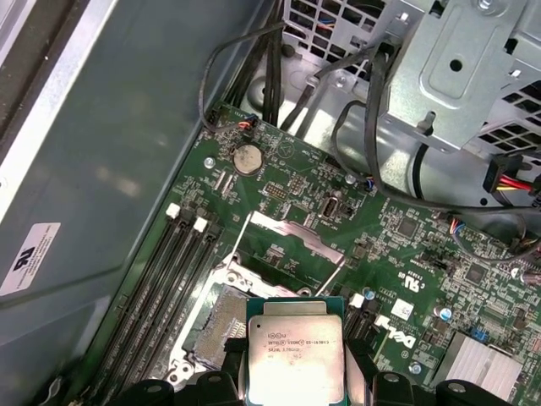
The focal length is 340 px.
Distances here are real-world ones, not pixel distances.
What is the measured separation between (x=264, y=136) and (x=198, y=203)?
0.218ft

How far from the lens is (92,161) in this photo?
0.134 m

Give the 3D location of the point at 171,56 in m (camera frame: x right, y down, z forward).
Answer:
(-0.045, -0.070, 0.153)

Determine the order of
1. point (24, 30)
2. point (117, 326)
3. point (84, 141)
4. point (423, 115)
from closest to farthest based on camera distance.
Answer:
1. point (24, 30)
2. point (84, 141)
3. point (423, 115)
4. point (117, 326)

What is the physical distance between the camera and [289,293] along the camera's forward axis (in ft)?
0.737

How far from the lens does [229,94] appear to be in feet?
0.827

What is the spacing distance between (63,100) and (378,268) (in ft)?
0.689

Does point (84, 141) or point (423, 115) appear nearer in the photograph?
point (84, 141)

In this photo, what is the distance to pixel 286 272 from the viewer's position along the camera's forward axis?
236 mm

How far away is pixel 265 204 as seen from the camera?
23.7 centimetres

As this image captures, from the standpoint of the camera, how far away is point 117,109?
5.23 inches

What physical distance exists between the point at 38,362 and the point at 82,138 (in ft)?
0.453

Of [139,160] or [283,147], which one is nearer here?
[139,160]

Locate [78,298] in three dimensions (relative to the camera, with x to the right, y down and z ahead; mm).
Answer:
(-107, 50, 186)

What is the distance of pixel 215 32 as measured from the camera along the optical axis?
0.611ft

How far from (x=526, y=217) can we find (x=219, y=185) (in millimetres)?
223

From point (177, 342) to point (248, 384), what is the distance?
0.104 metres

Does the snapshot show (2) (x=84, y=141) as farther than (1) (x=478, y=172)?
No

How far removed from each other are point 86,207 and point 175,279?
0.100m

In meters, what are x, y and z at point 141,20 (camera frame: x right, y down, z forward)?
(-0.046, -0.067, 0.119)

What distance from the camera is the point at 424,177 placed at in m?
0.250

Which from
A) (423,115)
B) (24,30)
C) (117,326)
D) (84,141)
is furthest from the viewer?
(117,326)

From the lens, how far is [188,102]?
0.199 meters
